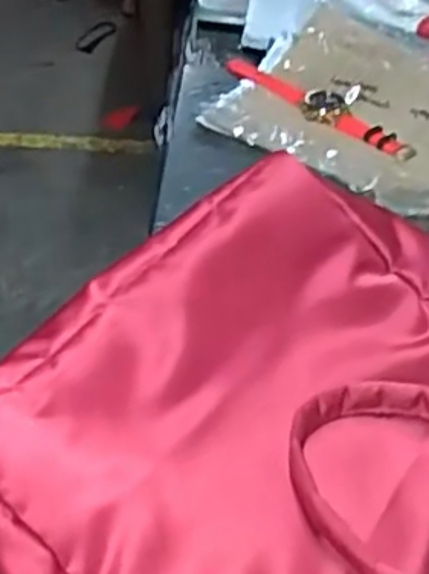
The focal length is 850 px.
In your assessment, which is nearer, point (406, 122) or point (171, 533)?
point (171, 533)

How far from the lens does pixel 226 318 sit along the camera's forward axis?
0.571 metres

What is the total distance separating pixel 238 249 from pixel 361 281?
0.302ft

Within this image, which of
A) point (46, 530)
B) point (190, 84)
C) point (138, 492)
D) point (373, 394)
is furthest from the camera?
point (190, 84)

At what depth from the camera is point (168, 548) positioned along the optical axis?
1.518ft

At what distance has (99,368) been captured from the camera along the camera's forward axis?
522 millimetres

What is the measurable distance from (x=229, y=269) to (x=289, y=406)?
10.2cm

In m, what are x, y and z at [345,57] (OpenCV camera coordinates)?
(0.161, -0.281, 1.062)

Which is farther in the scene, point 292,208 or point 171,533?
point 292,208

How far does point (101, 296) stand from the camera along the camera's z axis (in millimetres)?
552

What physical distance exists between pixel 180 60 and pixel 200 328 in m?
0.683

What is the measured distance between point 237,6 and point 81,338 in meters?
0.797

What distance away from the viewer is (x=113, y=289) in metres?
0.555

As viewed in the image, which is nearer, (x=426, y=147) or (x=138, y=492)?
(x=138, y=492)

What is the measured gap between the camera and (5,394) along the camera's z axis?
49.3 centimetres

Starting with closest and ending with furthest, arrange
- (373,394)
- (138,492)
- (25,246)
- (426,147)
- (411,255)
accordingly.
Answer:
(138,492) < (373,394) < (411,255) < (426,147) < (25,246)

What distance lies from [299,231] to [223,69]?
52.5 centimetres

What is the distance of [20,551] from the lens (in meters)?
0.422

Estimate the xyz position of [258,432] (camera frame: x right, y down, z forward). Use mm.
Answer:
(28, 92, 538)

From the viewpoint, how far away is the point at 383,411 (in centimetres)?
56.0

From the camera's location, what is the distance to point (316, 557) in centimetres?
48.1

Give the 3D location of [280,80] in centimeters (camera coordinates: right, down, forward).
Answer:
(7.8, -24.6, 103.2)

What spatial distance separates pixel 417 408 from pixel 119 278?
8.30 inches
